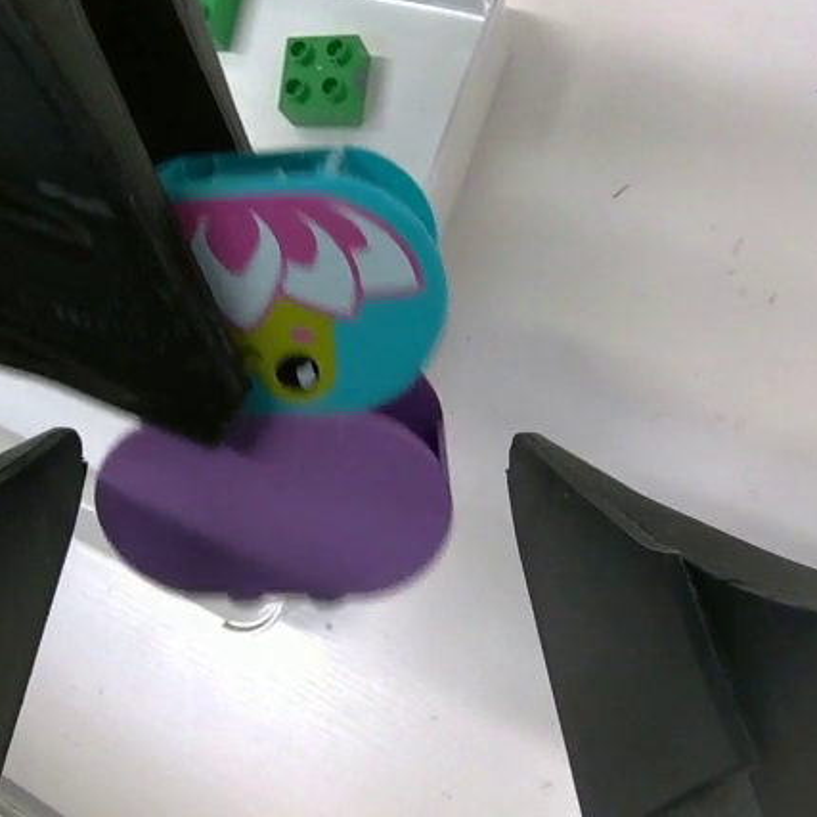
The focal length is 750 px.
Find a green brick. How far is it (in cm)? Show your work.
Location: (324, 88)
Edges: (325, 37), (325, 125)
Apparent span = 125 - 37 = 88 px
Physical span ≈ 3.5 cm
Distance = focal length * physical span / apparent span = 750 * 3.5 / 88 = 29.8 cm
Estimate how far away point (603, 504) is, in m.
0.102
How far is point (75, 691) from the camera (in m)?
0.344
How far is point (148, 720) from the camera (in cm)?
33.1
